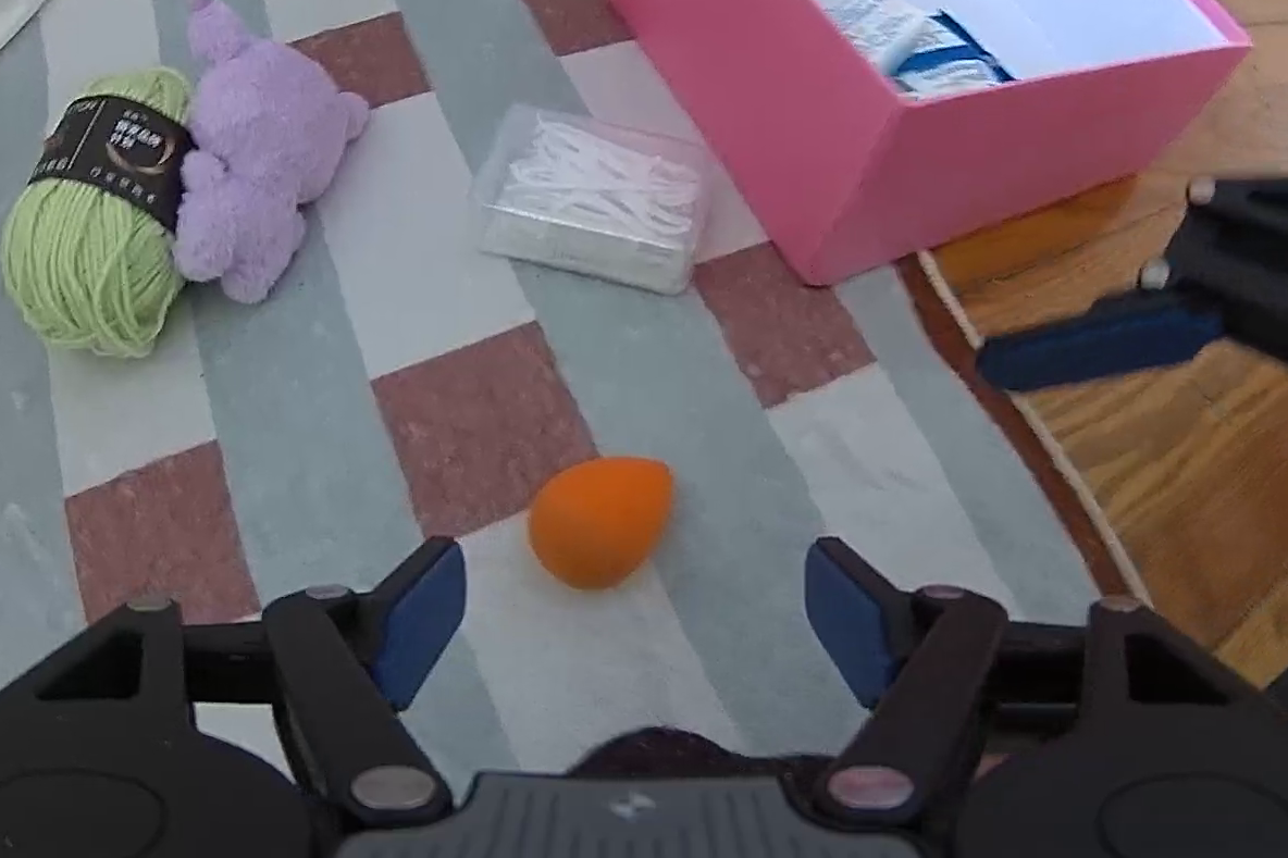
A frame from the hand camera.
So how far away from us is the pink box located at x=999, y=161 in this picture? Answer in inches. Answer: Depth: 11.7 in.
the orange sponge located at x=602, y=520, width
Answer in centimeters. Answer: About 4.5 cm, judging by the image.
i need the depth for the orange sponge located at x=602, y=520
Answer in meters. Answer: It's about 0.246 m away.
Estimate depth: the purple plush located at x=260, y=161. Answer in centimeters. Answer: About 27.5 cm.
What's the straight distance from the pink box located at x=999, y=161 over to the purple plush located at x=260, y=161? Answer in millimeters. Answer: 288 mm
